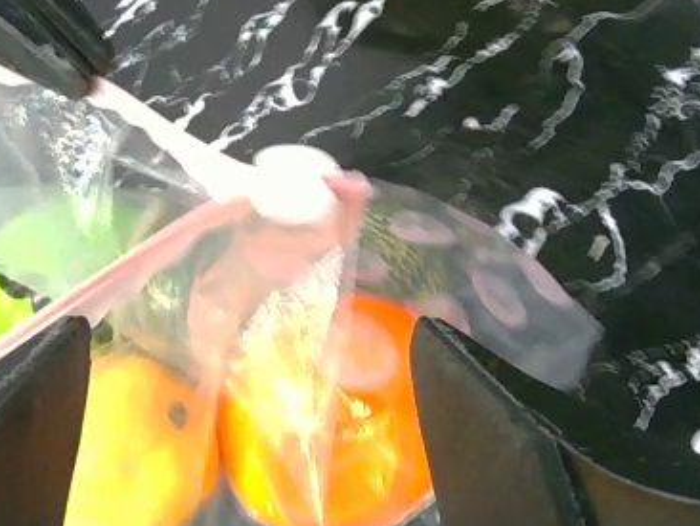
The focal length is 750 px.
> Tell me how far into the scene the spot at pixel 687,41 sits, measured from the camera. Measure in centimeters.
Roughly 37.5 centimeters from the viewpoint.
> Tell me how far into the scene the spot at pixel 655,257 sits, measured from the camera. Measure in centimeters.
Roughly 35.9 centimeters from the viewpoint.
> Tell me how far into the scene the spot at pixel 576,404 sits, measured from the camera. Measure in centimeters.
Roughly 10.2 centimeters from the viewpoint.
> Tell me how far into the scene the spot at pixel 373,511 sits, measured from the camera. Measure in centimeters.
Roughly 22.8 centimeters from the viewpoint.
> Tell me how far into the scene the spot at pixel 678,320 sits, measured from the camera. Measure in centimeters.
Roughly 35.0 centimeters from the viewpoint.
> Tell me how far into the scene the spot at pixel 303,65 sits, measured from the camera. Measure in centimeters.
Roughly 44.7 centimeters from the viewpoint.
